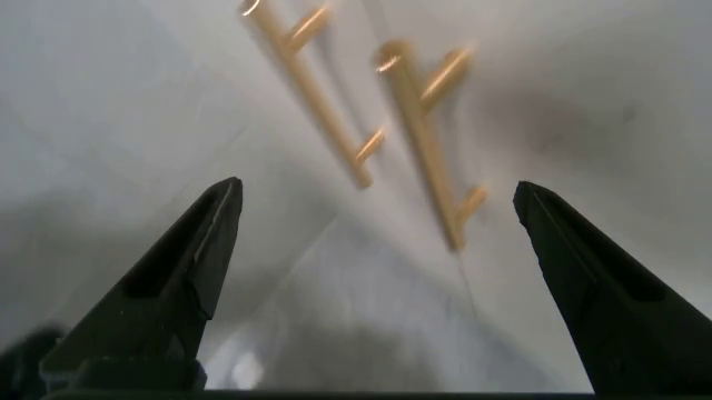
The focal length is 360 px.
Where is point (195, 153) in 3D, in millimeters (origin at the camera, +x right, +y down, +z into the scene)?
(-279, -80, 636)

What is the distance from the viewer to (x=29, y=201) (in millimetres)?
521

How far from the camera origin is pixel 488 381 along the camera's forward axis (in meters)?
0.67

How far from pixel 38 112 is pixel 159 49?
17.6cm

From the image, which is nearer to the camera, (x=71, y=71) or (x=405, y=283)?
(x=71, y=71)

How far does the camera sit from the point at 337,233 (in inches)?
37.07

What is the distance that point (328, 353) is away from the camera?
834 millimetres

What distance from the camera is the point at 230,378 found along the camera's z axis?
3.041 ft

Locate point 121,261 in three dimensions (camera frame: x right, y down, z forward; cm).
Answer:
(-42.3, 11.3, 65.7)

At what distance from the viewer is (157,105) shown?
1.829 feet

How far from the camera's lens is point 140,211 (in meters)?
0.63

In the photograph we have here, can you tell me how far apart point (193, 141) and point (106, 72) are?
159 millimetres

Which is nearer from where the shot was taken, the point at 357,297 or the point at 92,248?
the point at 92,248

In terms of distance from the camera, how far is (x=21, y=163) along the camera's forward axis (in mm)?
493

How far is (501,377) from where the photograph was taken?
0.67 metres

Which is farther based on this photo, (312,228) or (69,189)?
(312,228)

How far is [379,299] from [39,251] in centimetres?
62.4

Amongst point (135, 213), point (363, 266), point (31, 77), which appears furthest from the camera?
point (363, 266)

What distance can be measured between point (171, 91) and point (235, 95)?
100 millimetres

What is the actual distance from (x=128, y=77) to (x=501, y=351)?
0.78 meters

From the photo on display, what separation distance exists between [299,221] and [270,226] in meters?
0.08

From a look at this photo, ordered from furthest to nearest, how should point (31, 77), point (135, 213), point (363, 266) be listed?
point (363, 266), point (135, 213), point (31, 77)

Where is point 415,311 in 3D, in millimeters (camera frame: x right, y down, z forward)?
(130, 240, 779)
